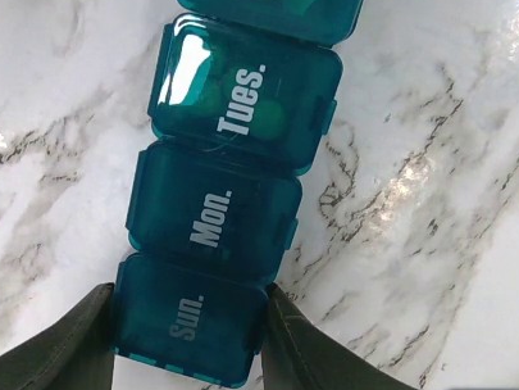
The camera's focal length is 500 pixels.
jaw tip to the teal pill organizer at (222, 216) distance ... 3.8 centimeters
